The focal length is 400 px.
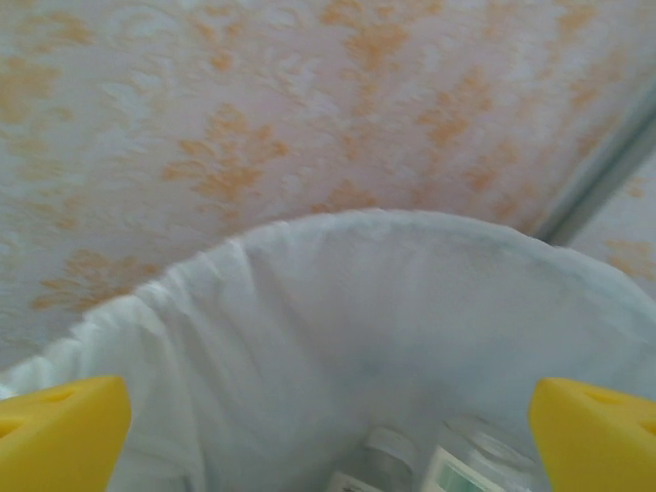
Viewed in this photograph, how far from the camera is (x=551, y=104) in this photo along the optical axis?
29.1 centimetres

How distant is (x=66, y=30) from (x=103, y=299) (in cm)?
13.7

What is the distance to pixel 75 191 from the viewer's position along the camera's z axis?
0.522 feet

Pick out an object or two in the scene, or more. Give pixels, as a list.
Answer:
- bin (308,308)

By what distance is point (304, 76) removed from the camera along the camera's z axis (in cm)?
17.2

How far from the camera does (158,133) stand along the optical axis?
159 millimetres

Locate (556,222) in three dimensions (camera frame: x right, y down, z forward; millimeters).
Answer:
(275, -28, 473)

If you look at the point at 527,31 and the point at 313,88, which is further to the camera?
the point at 527,31

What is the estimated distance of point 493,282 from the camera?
0.189 meters

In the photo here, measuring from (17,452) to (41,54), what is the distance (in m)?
0.114

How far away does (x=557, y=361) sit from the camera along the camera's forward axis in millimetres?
192

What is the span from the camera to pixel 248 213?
8.63 inches

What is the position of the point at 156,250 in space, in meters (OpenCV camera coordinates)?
(-0.085, 0.002, 0.205)

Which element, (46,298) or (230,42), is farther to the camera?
(46,298)

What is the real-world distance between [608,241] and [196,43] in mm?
489

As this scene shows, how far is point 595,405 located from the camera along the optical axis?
0.075 metres

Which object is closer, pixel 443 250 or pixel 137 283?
pixel 443 250

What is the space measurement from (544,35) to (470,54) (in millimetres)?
56
